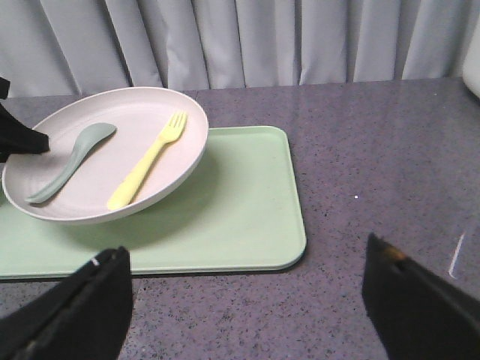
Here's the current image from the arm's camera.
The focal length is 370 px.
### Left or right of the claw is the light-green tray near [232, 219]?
left

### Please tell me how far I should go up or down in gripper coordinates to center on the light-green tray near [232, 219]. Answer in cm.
down: 12.2 cm

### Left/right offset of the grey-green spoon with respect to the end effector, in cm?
left: 19.3 cm

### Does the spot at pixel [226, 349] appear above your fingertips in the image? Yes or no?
no

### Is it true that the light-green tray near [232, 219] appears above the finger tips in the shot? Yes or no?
yes

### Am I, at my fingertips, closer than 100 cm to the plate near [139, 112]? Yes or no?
yes

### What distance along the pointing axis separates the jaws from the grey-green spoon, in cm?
37.2 cm

